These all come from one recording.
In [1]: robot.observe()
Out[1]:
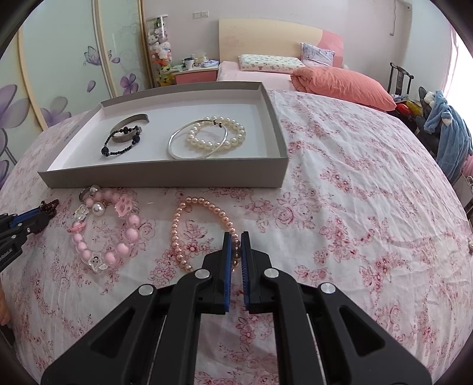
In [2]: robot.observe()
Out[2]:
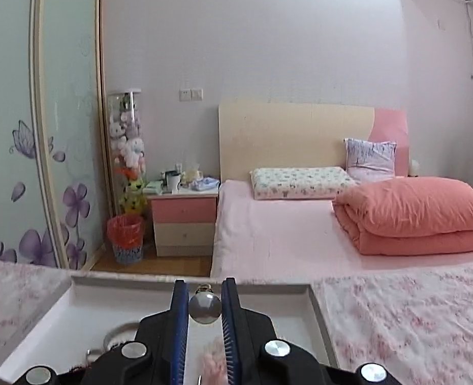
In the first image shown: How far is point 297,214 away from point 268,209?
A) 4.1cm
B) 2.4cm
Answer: B)
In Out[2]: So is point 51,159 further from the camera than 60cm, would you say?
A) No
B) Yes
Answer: B)
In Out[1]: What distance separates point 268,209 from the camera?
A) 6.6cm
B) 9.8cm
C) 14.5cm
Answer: C)
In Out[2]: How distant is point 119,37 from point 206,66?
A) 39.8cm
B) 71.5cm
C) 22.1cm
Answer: B)
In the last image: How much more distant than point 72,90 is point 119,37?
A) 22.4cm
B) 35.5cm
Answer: B)
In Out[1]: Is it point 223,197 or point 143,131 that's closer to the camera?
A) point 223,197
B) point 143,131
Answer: A)
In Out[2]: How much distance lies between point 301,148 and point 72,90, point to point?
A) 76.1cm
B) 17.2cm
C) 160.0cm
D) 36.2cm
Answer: C)
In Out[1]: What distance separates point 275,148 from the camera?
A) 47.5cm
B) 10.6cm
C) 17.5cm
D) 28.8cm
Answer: C)
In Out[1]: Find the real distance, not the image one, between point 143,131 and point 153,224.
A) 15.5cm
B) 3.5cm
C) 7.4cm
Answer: A)
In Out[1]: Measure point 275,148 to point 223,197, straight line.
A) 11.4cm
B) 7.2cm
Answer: B)
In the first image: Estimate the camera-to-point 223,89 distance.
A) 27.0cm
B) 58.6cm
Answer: A)
